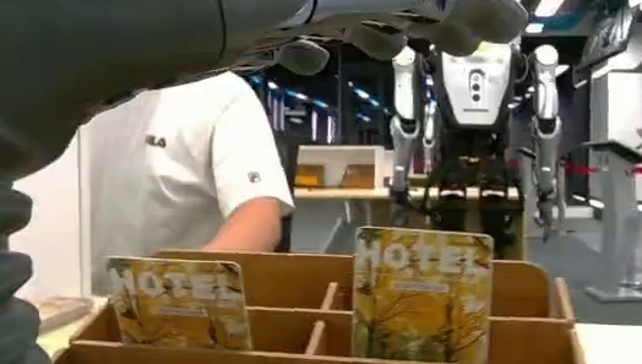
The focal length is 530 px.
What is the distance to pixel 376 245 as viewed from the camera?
19.5cm

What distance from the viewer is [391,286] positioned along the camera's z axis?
19.3cm

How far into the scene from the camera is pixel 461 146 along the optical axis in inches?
83.17

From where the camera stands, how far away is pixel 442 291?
0.620 ft

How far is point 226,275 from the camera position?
0.183m

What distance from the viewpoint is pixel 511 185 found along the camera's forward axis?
84.84 inches
